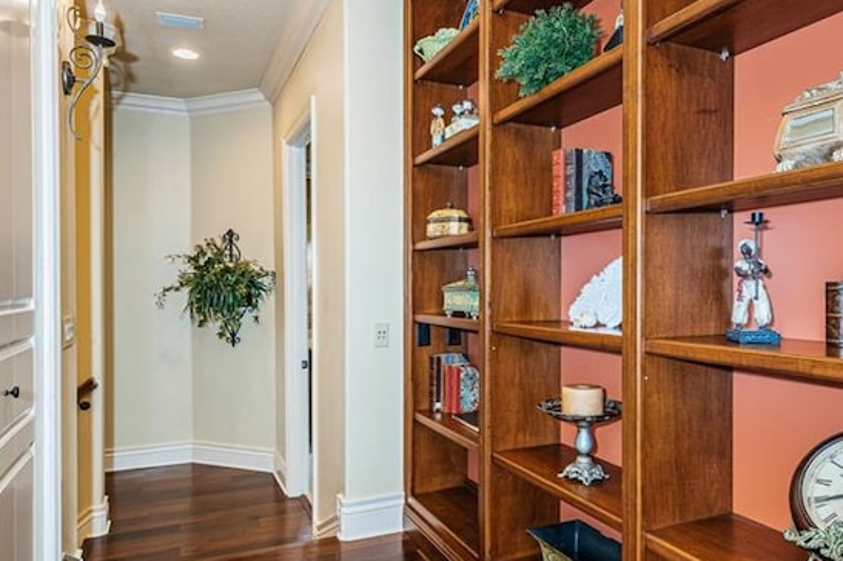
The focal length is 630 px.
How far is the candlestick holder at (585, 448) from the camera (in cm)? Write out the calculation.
Edges: (605, 399), (605, 482)
Physical span ≈ 24.4 cm
Span in pixels = 482 - 399 = 83 px
Distance from the camera = focal length × physical span / span in pixels = 630 × 24.4 / 83 = 185.2 cm
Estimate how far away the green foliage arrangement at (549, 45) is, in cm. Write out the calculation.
Edges: (496, 76), (596, 18)
Physical span ≈ 34.8 cm
Span in pixels = √((596 - 496)² + (76 - 18)²) = 116 px
Distance from the camera = focal length × physical span / span in pixels = 630 × 34.8 / 116 = 189.0 cm
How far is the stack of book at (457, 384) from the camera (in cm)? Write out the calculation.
Edges: (454, 352), (454, 416)
Physical span ≈ 28.0 cm
Span in pixels = 416 - 352 = 64 px
Distance from the camera = focal length × physical span / span in pixels = 630 × 28.0 / 64 = 275.6 cm
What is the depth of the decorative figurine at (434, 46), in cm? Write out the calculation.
Edges: (418, 61), (458, 28)
Physical span ≈ 22.1 cm
Span in pixels = √((458 - 418)² + (61 - 28)²) = 52 px
Distance from the camera = focal length × physical span / span in pixels = 630 × 22.1 / 52 = 267.8 cm
